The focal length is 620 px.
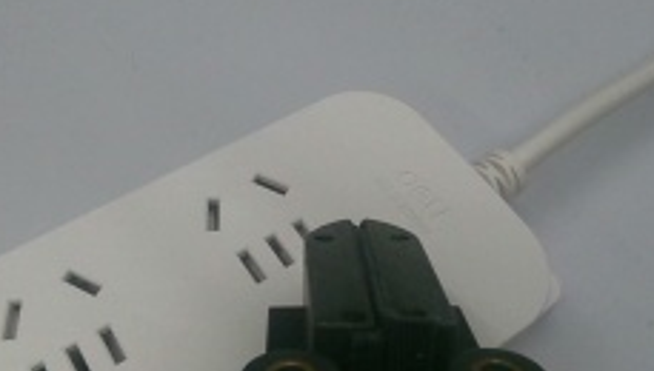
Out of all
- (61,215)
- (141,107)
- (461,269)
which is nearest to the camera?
(461,269)

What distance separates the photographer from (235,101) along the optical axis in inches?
7.13

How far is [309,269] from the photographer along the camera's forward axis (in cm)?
8.7

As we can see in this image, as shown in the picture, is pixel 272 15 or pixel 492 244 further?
pixel 272 15

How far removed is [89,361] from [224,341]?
0.077 ft

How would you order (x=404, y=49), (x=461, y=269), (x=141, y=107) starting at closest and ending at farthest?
(x=461, y=269)
(x=141, y=107)
(x=404, y=49)

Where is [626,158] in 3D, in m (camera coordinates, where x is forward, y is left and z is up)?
(0.180, -0.084, 0.007)

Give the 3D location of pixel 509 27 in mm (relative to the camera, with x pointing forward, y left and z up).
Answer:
(207, -58, 50)

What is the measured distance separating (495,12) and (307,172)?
4.44 inches

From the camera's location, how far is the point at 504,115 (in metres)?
0.186

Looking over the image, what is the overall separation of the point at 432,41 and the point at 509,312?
0.109 metres

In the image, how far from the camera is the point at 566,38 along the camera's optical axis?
0.206 m

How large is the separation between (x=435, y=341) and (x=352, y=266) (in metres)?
0.017

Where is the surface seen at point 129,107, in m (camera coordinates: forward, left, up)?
(0.177, 0.057, 0.022)

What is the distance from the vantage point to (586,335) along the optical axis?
0.487 ft

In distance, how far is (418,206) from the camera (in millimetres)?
127

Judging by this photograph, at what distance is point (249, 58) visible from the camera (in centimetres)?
19.1

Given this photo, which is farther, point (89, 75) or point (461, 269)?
point (89, 75)

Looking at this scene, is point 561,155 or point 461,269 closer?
point 461,269

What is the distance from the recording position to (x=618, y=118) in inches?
7.41

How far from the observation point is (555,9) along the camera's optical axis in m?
0.213
